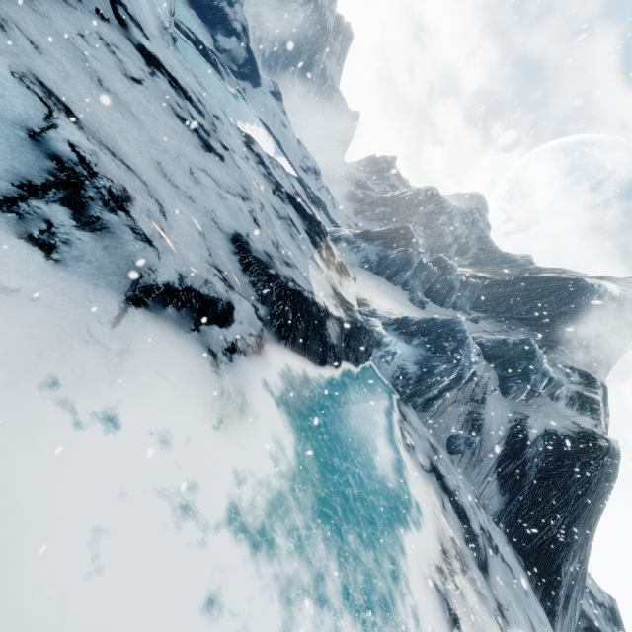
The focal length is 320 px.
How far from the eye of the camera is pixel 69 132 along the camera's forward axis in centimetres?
578

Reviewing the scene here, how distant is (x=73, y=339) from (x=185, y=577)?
11.1 feet

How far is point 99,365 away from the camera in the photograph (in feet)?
14.3

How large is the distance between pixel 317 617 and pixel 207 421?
12.5ft

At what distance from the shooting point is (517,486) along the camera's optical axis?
878 inches

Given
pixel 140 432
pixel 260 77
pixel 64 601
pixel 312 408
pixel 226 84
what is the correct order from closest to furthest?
pixel 64 601 < pixel 140 432 < pixel 312 408 < pixel 226 84 < pixel 260 77

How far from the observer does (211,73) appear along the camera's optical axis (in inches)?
1143

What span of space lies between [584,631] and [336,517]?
119 ft

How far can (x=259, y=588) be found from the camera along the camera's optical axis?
478 cm

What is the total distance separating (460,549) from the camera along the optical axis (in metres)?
12.2

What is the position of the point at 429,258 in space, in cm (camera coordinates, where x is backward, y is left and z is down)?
(-7250, -2594, -1325)

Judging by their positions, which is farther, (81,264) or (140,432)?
(81,264)

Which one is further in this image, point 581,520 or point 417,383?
point 581,520

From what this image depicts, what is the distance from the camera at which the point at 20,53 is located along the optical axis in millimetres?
6023

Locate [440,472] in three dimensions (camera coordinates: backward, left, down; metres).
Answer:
(-15.70, -6.20, 7.77)

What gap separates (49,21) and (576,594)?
133 feet

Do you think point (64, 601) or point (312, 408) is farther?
point (312, 408)

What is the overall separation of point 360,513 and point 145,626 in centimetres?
627

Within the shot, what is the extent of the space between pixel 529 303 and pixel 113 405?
4638 centimetres

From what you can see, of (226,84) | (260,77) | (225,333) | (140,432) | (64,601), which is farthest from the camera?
(260,77)

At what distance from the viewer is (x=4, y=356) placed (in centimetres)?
353

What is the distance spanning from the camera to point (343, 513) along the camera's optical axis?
25.5 feet

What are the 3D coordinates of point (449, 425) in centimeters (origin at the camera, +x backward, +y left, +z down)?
(-2192, -928, 757)
